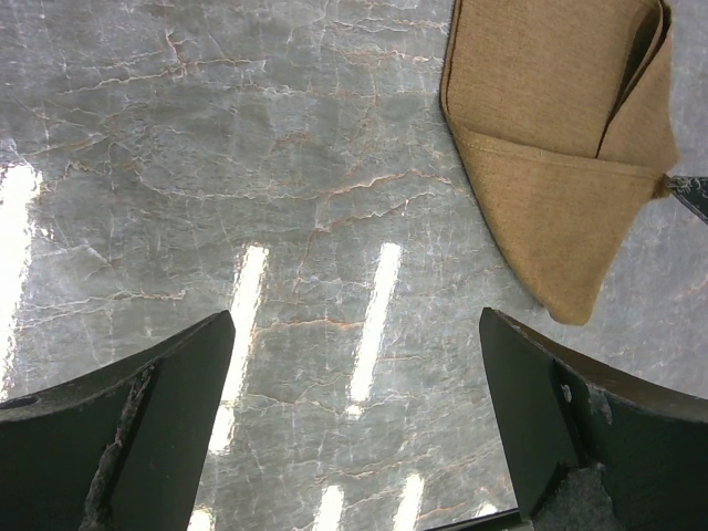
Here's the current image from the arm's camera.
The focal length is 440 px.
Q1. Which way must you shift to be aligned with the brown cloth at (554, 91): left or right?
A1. Hmm, right.

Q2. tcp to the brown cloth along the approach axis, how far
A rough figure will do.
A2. Looks like 26 centimeters.

